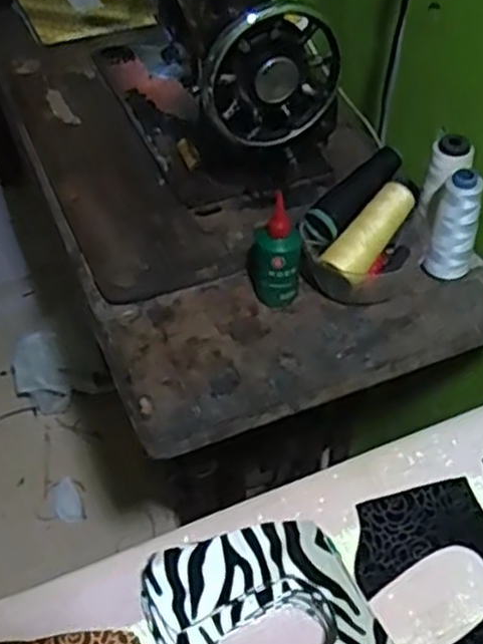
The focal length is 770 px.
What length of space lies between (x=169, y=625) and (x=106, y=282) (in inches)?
13.98

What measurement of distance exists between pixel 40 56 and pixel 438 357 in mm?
659

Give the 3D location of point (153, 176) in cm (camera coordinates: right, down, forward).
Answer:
(-9.6, -15.9, 84.3)

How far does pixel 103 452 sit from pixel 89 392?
0.14 metres

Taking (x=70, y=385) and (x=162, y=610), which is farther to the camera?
(x=70, y=385)

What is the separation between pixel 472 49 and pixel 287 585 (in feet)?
1.83

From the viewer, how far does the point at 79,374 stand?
1.47 metres

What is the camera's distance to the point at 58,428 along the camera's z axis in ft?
4.95

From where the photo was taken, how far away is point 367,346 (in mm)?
713

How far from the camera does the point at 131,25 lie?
3.521ft

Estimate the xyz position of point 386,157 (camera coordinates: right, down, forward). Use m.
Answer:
(0.139, -0.158, 0.741)

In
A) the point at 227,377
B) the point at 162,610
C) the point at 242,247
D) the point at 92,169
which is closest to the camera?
the point at 162,610

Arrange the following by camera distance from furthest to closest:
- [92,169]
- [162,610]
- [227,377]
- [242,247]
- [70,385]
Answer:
[70,385] > [92,169] > [242,247] > [227,377] > [162,610]

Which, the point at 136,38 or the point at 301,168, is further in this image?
the point at 136,38

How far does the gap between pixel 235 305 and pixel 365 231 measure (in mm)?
141

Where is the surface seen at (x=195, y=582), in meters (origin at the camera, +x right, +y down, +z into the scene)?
(-0.030, 0.171, 0.508)

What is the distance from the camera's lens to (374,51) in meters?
0.92

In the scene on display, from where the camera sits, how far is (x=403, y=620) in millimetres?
534

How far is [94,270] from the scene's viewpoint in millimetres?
762

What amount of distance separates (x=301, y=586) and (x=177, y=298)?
12.78 inches

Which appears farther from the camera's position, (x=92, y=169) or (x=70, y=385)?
(x=70, y=385)

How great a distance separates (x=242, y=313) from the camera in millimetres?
735

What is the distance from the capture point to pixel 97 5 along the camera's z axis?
1112mm
